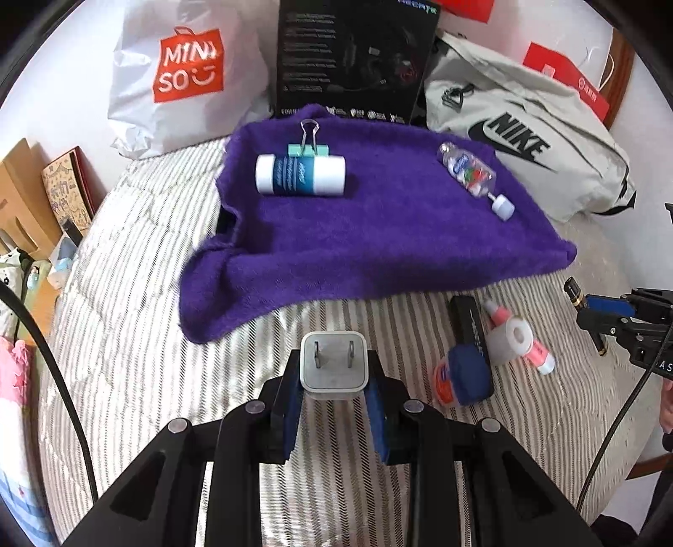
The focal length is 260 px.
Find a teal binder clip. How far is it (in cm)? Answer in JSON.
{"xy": [306, 147], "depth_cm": 23.6}
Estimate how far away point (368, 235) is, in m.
0.206
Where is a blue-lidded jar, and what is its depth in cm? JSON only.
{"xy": [465, 374], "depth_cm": 12.4}
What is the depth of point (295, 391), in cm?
8.6
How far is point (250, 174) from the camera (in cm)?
21.7
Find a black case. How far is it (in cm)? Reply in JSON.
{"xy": [469, 332], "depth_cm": 16.4}
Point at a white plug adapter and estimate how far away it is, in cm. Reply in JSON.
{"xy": [334, 364], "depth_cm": 9.6}
